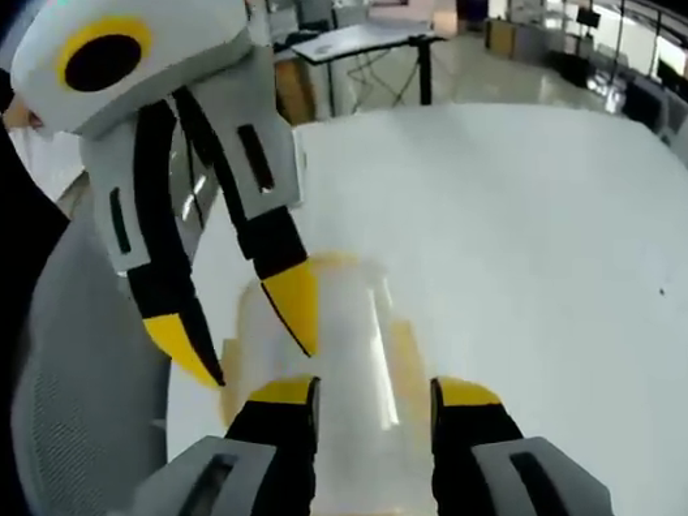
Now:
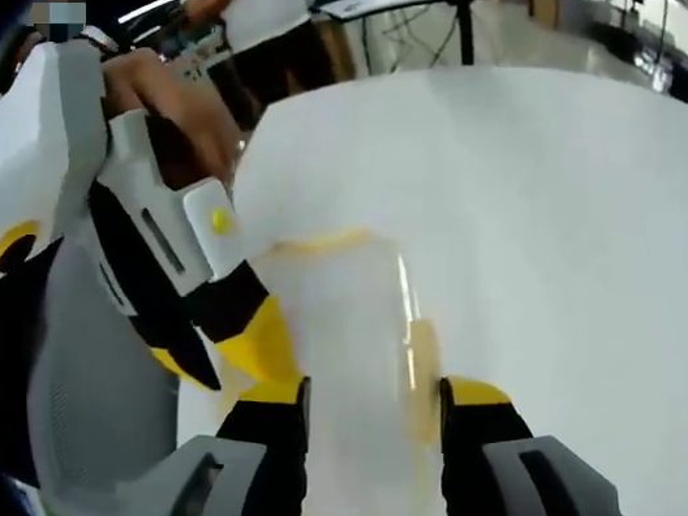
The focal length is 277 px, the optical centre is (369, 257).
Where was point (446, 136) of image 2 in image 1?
[410, 169]
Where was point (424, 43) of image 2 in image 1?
[385, 84]
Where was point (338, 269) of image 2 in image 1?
[321, 288]
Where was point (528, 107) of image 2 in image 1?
[483, 140]
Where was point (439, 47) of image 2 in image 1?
[401, 89]
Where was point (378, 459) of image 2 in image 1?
[376, 455]
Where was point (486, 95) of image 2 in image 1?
[445, 132]
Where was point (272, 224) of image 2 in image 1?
hidden
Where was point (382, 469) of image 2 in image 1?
[381, 464]
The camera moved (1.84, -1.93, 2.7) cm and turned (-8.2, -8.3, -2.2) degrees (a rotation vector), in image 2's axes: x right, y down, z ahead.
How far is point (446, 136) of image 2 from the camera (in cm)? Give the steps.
Same point in image 1: (410, 169)
Lens distortion: too large to triangulate
Depth ≈ 29.8 cm
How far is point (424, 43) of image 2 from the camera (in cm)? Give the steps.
Same point in image 1: (385, 84)
Lens distortion: too large to triangulate
Depth ≈ 64.6 cm
